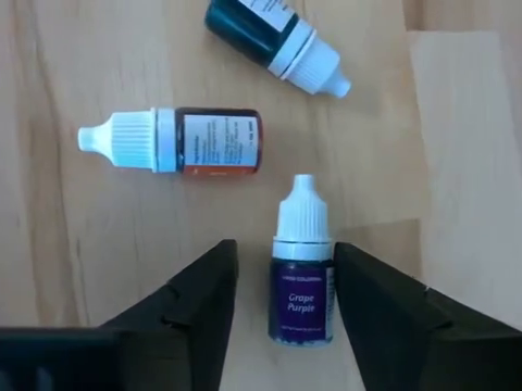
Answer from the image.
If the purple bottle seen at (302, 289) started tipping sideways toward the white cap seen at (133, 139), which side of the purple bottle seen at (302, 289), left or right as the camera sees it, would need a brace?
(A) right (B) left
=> B
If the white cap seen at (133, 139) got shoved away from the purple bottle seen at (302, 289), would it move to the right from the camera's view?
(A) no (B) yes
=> A
